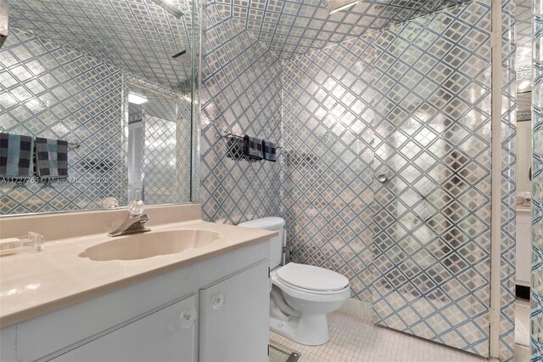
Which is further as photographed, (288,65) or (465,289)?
(288,65)

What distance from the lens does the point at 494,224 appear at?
5.19 feet

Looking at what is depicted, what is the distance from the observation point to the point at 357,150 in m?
2.07

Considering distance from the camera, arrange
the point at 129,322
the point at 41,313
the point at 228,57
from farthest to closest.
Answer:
the point at 228,57 > the point at 129,322 > the point at 41,313

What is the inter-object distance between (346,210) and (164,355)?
1729 mm

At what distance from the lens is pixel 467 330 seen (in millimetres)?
1641

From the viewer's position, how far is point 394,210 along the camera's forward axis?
1.90 metres

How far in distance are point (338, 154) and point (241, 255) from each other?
146 cm

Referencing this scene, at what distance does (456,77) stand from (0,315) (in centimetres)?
235

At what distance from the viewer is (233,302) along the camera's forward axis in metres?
0.94

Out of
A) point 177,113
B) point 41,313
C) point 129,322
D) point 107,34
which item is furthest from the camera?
point 177,113

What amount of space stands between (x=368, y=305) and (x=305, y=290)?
810 millimetres

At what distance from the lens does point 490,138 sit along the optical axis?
5.25 ft

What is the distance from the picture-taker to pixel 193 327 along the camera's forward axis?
2.59 feet

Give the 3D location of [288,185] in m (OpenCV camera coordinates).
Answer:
(0.17, 0.05, 2.40)

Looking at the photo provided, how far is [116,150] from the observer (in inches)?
46.8

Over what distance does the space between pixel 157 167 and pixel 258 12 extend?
133cm

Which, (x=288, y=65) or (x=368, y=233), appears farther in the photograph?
(x=288, y=65)

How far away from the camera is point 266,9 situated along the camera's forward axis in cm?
177

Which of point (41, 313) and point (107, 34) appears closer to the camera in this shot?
point (41, 313)

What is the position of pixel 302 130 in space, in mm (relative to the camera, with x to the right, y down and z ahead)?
(292, -476, 2338)

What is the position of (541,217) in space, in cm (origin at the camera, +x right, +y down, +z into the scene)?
(114, 15, 105)

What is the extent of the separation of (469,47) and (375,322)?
208 centimetres
